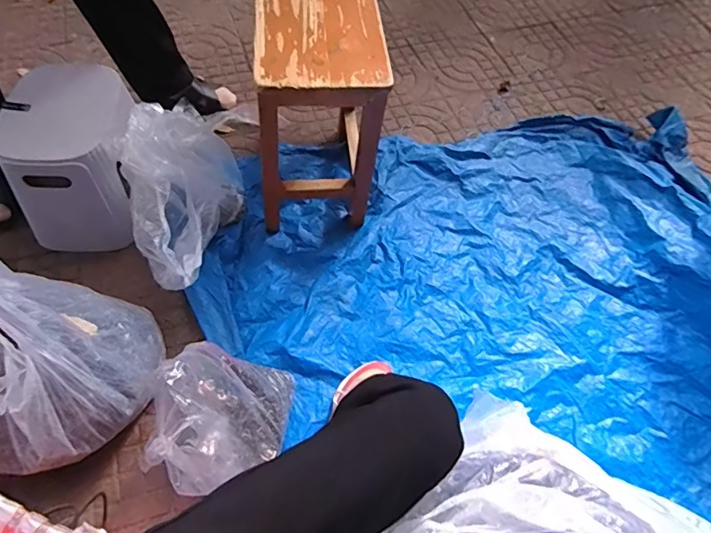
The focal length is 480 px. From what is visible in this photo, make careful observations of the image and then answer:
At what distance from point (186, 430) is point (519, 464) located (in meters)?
0.461

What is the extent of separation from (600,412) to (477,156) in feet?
2.144

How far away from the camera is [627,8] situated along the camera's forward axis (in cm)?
173.1

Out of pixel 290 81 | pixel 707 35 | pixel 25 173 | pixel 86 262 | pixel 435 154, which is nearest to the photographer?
pixel 290 81

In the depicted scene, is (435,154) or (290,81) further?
(435,154)

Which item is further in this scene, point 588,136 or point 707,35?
point 707,35

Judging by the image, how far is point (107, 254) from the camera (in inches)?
40.15

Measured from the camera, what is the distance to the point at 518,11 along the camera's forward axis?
1646 mm

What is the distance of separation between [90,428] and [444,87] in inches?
49.30

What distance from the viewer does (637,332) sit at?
1.045 m

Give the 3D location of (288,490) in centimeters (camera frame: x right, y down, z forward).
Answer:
(-6.1, 20.0, 42.3)

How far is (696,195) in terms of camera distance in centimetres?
121.8

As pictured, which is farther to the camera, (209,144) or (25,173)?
(209,144)

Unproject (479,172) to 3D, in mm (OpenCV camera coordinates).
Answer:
(307, -233, 1226)

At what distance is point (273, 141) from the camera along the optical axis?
876 mm

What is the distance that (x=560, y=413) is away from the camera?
3.088ft

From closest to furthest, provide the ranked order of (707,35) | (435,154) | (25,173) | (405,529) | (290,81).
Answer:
(405,529)
(290,81)
(25,173)
(435,154)
(707,35)

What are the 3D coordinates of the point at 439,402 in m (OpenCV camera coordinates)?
(0.078, 0.130, 0.461)

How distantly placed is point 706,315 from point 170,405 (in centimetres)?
105.4

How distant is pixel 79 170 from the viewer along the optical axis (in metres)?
0.852

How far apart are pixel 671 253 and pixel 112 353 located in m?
1.141

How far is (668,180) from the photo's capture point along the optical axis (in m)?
1.196

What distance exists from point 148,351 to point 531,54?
4.625 feet
